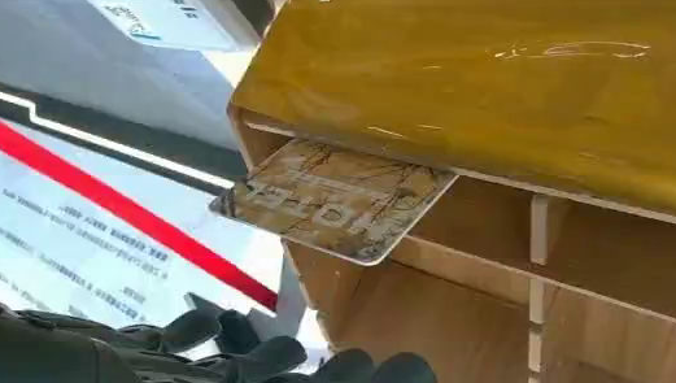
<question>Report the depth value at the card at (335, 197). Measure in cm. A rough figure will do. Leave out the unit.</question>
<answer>14</answer>
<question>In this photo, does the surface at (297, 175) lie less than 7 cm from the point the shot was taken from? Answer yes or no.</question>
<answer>No</answer>
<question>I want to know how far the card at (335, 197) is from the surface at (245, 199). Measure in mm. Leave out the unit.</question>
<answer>25</answer>
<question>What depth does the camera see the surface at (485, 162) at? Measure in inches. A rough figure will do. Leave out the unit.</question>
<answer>5</answer>
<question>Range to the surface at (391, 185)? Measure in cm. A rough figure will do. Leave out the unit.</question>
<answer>14</answer>
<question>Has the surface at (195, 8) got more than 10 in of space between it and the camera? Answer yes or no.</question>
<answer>No</answer>
